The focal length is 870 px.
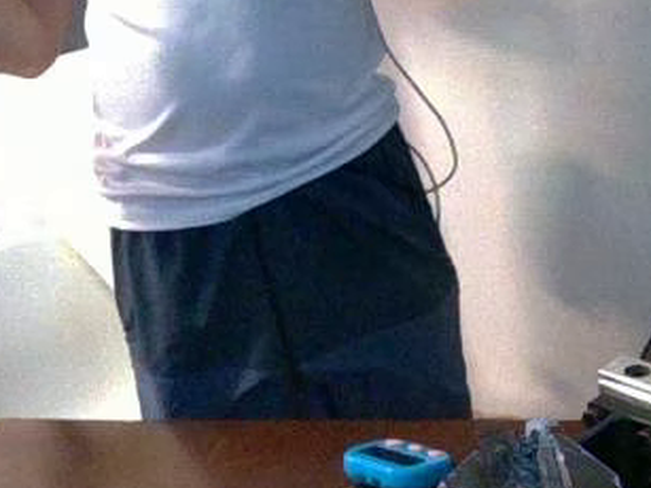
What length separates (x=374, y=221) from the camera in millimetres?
871

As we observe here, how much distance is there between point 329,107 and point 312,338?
22.6cm

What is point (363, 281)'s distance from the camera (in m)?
0.869

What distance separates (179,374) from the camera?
84.3cm

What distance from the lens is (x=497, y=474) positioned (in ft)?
0.306

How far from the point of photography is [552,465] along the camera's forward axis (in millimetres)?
94

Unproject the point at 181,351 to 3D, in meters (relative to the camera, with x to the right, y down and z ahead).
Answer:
(-0.137, 0.104, 0.836)

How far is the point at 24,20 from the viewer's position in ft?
3.031

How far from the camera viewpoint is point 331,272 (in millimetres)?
856

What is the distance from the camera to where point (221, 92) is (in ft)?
2.650

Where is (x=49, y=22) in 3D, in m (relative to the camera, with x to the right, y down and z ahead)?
(-0.288, -0.232, 0.952)

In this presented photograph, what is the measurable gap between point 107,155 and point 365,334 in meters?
0.308

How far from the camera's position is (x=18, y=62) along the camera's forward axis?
935 millimetres

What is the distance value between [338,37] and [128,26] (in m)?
0.194

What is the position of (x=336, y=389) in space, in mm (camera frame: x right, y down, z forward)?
(12, 148, 873)

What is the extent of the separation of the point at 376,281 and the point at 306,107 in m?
0.185

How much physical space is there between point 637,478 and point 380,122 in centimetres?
74.1
